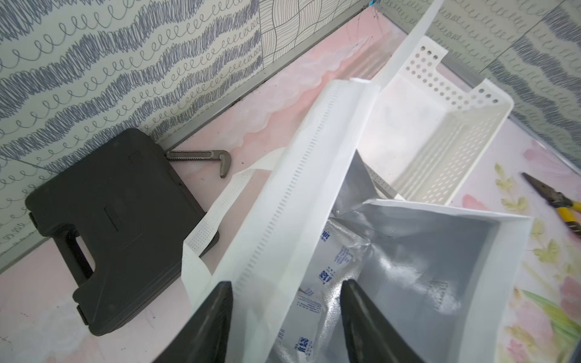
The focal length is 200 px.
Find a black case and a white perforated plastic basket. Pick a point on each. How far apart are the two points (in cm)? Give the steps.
Black case: at (119, 199), depth: about 30.7 cm
White perforated plastic basket: at (432, 126), depth: about 43.9 cm
Gap in the image plane: about 58.3 cm
Depth gap = 43.9 - 30.7 = 13.2 cm
Total distance = sqrt(gap in the image plane^2 + depth gap^2) = sqrt(58.3^2 + 13.2^2) = 59.8 cm
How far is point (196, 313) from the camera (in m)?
0.07
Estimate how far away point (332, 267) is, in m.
0.34
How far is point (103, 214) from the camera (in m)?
0.30
